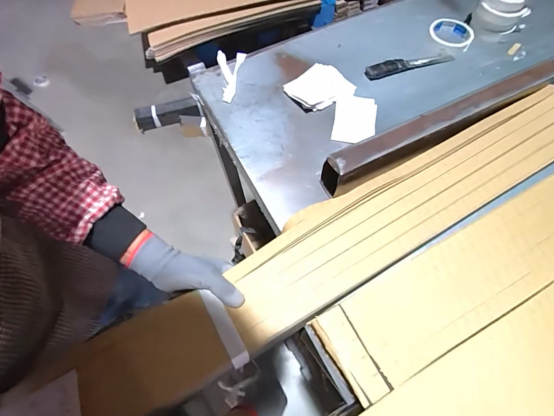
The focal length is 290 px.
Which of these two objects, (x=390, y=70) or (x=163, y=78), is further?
(x=163, y=78)

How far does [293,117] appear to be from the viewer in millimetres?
577

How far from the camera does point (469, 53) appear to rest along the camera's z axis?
0.649 m

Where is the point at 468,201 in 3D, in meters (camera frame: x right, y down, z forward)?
(0.277, -0.010, 0.422)

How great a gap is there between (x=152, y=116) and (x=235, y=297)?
1500 millimetres

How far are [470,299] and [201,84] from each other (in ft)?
1.987

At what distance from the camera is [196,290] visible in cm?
37.6

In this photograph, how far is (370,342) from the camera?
0.332 metres

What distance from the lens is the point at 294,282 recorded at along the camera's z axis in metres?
0.375

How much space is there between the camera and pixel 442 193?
0.427 meters

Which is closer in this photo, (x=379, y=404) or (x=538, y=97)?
(x=379, y=404)

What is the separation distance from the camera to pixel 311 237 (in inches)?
15.72

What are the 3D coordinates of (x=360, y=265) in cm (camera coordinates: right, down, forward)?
(10.8, 7.4, 37.8)

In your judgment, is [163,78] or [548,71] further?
[163,78]

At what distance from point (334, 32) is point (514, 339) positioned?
0.681 metres

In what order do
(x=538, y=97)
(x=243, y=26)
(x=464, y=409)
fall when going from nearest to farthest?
(x=464, y=409) → (x=538, y=97) → (x=243, y=26)

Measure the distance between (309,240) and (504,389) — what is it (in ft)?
0.861

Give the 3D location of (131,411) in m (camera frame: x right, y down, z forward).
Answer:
(-0.147, 0.206, 0.297)

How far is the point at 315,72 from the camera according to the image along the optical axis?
619 millimetres

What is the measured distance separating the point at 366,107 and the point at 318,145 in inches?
5.45

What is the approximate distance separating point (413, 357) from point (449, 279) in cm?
10.7

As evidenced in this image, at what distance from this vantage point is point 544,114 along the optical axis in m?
0.485

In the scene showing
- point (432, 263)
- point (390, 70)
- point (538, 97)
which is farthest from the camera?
point (390, 70)
